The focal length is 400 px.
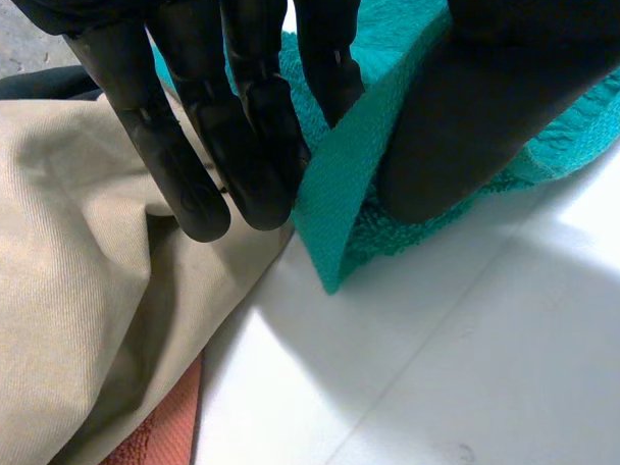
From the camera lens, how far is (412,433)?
10.1 cm

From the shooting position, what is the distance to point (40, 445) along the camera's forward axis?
105mm

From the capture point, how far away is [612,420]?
0.271ft

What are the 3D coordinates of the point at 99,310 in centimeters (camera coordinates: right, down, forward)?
(-6.3, 2.3, 11.9)

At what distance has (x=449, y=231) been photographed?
0.132 metres

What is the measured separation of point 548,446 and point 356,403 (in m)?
0.049

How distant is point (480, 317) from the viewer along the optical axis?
11.0cm

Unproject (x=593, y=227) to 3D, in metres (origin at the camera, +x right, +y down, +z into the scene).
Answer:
(0.077, -0.001, 0.107)

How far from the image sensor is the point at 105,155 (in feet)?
0.507

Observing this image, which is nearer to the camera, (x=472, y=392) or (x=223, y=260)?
(x=472, y=392)

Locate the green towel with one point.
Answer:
(342, 181)

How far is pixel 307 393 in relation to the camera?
4.94 inches

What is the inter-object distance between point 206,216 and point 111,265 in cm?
4.0

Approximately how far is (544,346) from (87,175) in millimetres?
156

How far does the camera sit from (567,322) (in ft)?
0.319

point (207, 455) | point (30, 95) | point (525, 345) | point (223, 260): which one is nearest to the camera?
point (525, 345)

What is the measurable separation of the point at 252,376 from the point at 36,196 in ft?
0.303

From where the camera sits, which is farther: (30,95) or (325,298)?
(30,95)
